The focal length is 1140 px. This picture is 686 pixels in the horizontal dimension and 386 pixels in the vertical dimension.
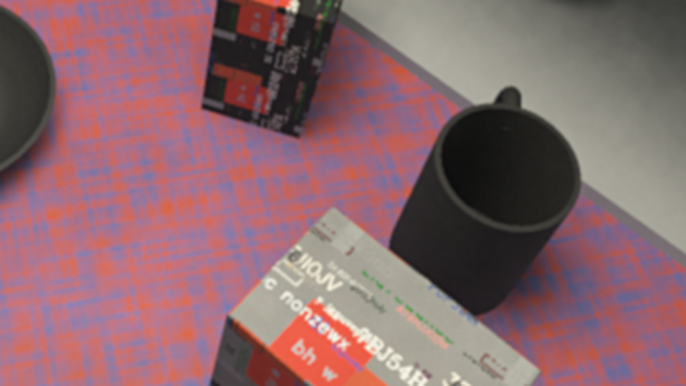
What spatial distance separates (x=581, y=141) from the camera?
0.686 metres

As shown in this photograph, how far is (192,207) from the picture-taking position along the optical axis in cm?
62.8

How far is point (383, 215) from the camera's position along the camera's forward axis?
64.9 centimetres

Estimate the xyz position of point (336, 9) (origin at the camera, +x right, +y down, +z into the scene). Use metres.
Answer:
(-0.003, -0.093, 0.574)

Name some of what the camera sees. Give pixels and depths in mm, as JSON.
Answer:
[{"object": "mug", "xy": [498, 185], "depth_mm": 630}]

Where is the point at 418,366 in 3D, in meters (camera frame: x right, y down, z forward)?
(0.027, 0.063, 0.423)

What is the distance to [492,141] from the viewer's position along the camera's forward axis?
0.601 meters

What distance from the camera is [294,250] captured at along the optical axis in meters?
0.437

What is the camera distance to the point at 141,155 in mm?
638

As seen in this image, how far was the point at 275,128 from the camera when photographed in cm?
65.9

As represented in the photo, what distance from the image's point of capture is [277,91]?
628 millimetres
